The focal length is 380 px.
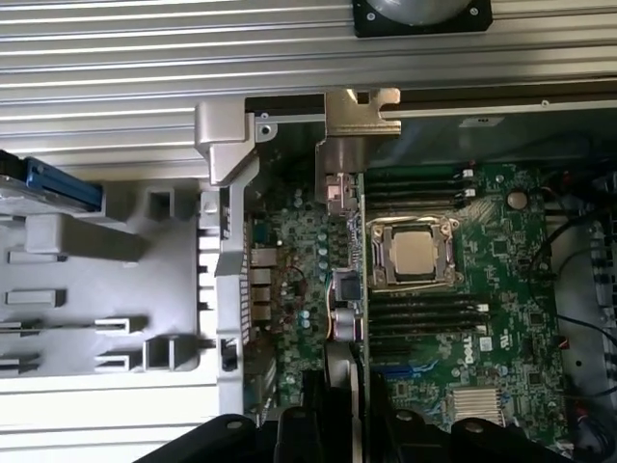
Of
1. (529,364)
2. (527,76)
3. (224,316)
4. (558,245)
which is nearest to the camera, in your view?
(224,316)

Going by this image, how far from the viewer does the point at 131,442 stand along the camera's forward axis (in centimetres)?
39.1

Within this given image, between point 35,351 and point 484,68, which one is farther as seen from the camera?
point 484,68

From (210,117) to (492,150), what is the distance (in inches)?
10.40

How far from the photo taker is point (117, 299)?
404 mm

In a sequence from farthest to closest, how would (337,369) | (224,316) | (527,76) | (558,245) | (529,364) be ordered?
(527,76), (558,245), (529,364), (224,316), (337,369)

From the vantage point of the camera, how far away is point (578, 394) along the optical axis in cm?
38.1

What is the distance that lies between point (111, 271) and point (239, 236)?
8.89 inches

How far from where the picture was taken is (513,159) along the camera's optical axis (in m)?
0.389

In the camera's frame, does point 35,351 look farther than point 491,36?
No

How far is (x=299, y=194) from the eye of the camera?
0.394m

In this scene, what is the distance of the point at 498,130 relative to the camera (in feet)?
1.000

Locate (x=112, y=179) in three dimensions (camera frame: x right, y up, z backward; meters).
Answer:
(-0.221, 0.064, -0.427)

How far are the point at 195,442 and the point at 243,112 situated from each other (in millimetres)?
210

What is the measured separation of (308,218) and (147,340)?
0.656ft

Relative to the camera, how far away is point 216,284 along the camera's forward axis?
0.787 ft

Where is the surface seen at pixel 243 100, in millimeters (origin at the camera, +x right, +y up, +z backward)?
(-43, 90, -253)

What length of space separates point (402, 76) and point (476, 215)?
180mm

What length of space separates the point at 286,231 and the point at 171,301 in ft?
0.476

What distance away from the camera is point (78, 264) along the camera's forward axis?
1.338ft

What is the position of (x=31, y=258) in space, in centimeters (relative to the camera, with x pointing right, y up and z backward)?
(-29.5, -2.5, -40.1)

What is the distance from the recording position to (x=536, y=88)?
253mm
